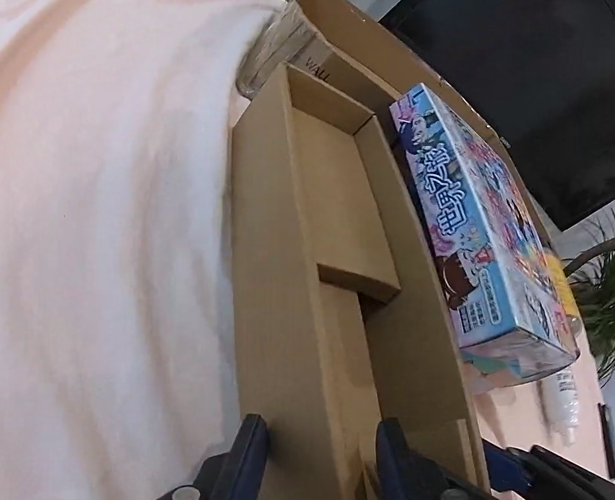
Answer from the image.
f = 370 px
What's the distance to the cardboard tray at (350, 295) from the camera position, in cm? Number only.
=> 17.8
Is the point at (242, 292) more in the foreground than the point at (96, 293)? Return a boolean.
=> false
distance from camera to the point at (194, 410), in cm? Number only.
=> 12.2
